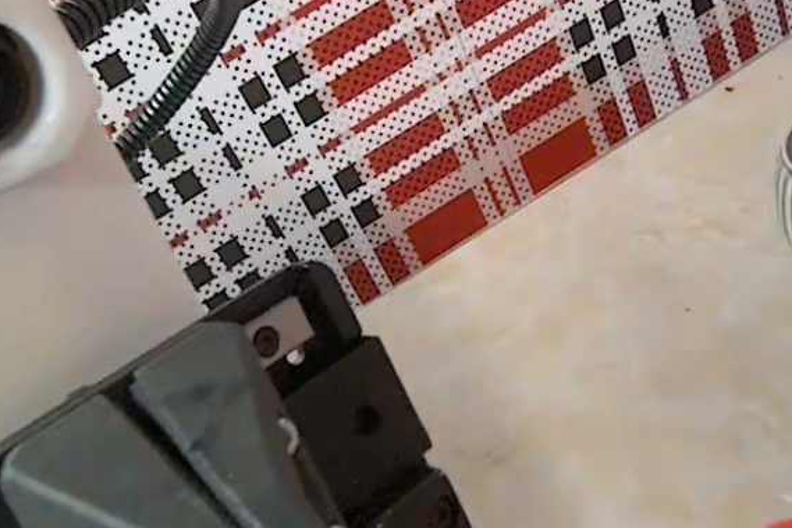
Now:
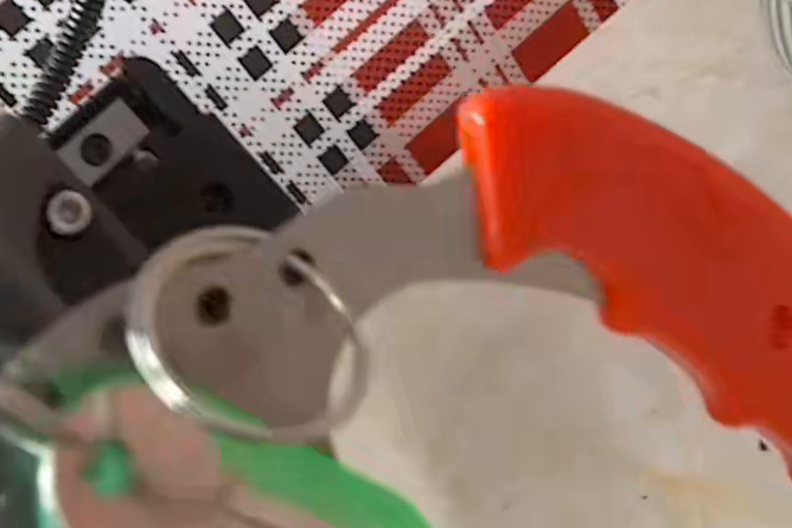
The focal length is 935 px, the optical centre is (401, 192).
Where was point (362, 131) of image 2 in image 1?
[366, 210]
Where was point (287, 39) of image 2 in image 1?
[310, 113]
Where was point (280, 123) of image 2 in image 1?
[289, 191]
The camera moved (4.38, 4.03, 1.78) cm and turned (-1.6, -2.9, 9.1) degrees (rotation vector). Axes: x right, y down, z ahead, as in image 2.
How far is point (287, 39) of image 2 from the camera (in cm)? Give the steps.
Same point in image 1: (310, 113)
Lens distortion: small, but non-square pixels can throw off triangulation
Depth by eye ≈ 72.6 cm
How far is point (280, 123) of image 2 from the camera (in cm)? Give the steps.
Same point in image 1: (289, 191)
Lens distortion: small
Corrected for the turn = (289, 191) rotated by (1.6, 2.9, -9.1) degrees = (336, 179)
Disparity in x = 336 - 280 = 56 px
Pixels from centre = 336 - 401 = -65 px
Depth = (focal length * move right - pixels from centre * move ahead) / disparity = (935 * 4.38 - (-65) * 1.78) / 56 = (4095.3 - (-115.7)) / 56 = 4211 / 56 = 75.2 cm
